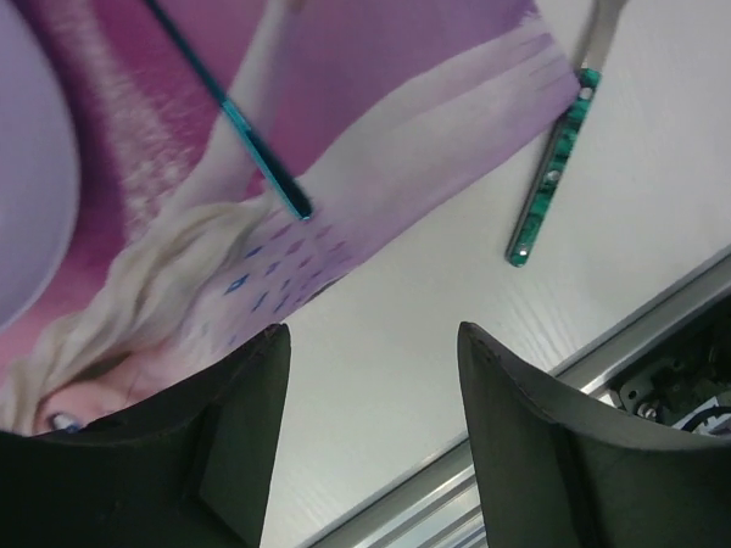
(1) In this image, is the green marbled handle @ (570, 123) less than 30cm from the tips of the fingers?
Solution: Yes
(2) What's the approach distance from the fingertips to the green-handled utensil @ (613, 1), in centimetres?
Solution: 19.4cm
(3) The plate @ (26, 157) sits on which side of the fingers, left or right?
Solution: Left
(4) Horizontal alignment with the green-handled utensil @ (613, 1) requires moving which way, left or right?
Solution: Right
(5) How far from the camera would you say the plate @ (26, 157) is, in centimetres?
Solution: 20.5cm
